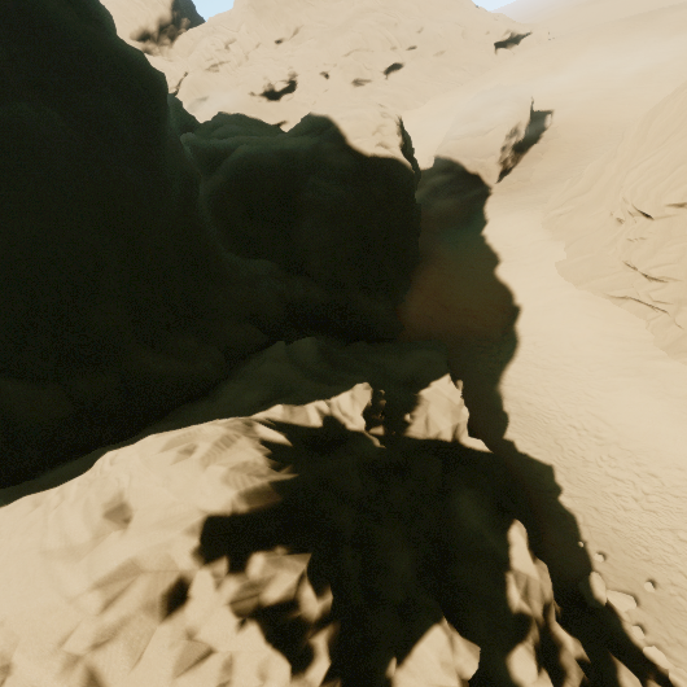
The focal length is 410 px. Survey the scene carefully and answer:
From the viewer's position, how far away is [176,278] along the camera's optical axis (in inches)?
778

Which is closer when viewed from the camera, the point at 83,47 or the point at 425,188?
the point at 83,47

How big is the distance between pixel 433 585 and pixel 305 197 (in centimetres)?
2305

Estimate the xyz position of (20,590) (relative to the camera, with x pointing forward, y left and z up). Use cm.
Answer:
(647, 487, -370)

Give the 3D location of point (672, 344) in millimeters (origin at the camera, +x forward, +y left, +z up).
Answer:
(18199, -14532, 13)

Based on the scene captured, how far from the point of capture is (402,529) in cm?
1102

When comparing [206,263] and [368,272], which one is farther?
[368,272]

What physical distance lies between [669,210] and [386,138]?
1740 centimetres

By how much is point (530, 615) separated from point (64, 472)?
498 inches

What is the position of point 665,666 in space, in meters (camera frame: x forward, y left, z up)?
(11.50, -8.71, -8.70)

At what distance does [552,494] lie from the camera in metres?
16.4

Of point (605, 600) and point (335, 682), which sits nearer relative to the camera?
point (335, 682)

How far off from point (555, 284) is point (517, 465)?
455 inches

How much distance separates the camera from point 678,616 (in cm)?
1245

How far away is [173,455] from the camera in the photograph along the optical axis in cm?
974

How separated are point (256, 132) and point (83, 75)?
2134 centimetres

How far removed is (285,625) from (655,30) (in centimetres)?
6079

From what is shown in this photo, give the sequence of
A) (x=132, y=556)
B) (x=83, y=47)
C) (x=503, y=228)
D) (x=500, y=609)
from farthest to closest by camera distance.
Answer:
(x=503, y=228) → (x=83, y=47) → (x=500, y=609) → (x=132, y=556)

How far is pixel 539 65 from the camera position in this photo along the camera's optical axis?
4610 cm

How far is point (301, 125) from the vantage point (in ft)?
102

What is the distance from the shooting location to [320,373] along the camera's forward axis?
17156mm

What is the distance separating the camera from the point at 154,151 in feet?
58.3

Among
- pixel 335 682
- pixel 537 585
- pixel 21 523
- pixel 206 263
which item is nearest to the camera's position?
pixel 335 682
